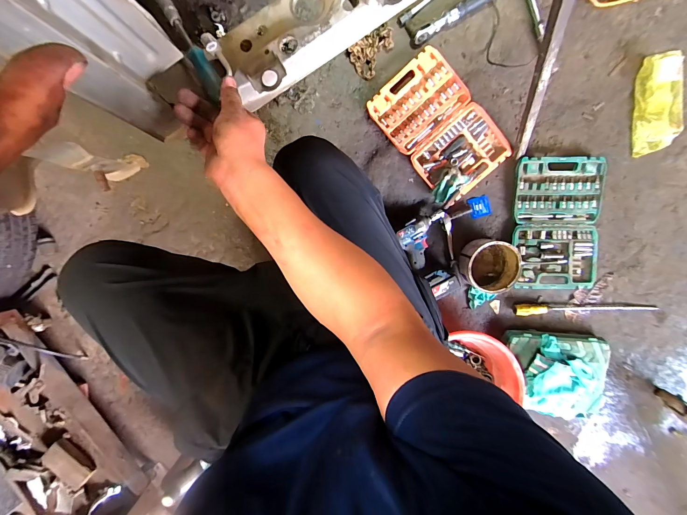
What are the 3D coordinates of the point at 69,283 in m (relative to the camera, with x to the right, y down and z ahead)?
(-0.392, 0.038, 0.434)

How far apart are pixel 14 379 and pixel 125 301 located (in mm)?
848

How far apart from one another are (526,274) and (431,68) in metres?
0.674

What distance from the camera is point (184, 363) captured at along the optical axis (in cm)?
46.3

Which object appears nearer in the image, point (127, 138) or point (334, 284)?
point (334, 284)

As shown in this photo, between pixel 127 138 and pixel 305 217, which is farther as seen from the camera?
pixel 127 138

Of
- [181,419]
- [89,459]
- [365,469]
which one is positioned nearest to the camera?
[365,469]

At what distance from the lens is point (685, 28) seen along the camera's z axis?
859 mm

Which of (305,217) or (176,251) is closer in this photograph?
(305,217)

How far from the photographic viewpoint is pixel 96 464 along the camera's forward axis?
0.994 metres

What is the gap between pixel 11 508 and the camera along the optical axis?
3.206ft

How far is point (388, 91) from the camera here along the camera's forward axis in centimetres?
87.7

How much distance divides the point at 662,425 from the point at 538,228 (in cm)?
80.4

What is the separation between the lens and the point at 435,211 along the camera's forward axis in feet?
3.104

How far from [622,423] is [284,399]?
1233 mm

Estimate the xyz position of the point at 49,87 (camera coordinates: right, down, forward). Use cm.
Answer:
(-12.7, -7.3, 13.0)

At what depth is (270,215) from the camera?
0.361 meters

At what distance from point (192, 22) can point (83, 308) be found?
0.907 metres

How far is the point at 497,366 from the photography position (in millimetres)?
963

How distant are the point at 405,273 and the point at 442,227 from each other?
48.5 centimetres

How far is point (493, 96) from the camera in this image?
89.1 centimetres

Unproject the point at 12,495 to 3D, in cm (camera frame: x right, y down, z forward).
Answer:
(-106.8, 77.0, 97.9)

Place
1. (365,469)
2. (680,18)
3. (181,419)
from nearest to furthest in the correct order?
1. (365,469)
2. (181,419)
3. (680,18)
